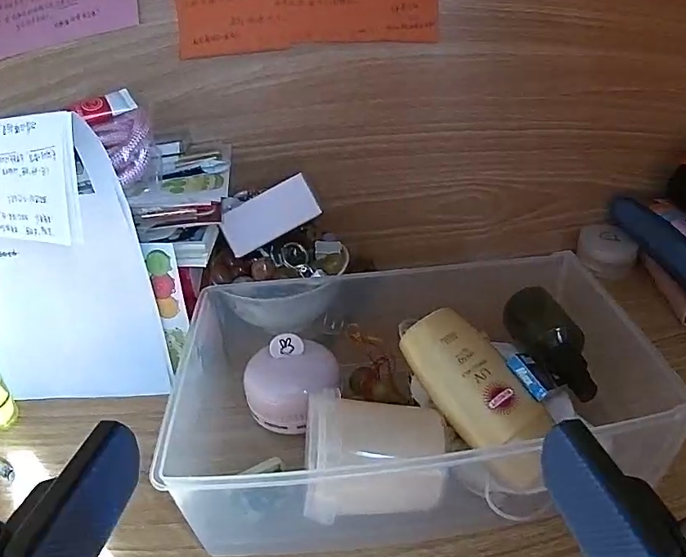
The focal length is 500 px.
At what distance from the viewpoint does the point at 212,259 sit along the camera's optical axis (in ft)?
1.207

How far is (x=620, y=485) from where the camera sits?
0.249 feet

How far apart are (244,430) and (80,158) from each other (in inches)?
7.68

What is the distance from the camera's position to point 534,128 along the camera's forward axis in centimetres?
42.2

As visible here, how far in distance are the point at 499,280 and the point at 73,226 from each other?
0.268 m

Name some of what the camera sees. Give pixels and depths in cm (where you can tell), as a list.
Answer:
- pink round case (289, 382): 29.3 cm
- dark bottle (551, 339): 29.7 cm
- clear plastic bin (629, 435)
- yellow sunscreen bottle (469, 382): 24.0 cm
- pale lidded cup (375, 435): 22.3 cm

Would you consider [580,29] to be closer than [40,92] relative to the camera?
No

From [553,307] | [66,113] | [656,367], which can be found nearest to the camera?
[66,113]

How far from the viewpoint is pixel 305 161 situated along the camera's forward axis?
1.355 feet

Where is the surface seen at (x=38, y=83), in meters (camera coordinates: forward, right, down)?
(0.340, -0.253, -0.163)

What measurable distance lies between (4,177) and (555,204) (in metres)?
0.459

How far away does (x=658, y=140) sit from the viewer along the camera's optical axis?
0.437 meters

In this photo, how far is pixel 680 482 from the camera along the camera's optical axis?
237 millimetres

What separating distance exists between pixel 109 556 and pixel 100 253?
0.599 ft

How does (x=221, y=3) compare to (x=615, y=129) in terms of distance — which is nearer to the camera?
(x=221, y=3)

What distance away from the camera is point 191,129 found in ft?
1.266

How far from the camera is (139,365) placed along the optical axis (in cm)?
33.3

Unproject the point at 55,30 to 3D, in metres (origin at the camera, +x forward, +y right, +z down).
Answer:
(0.321, -0.232, -0.201)
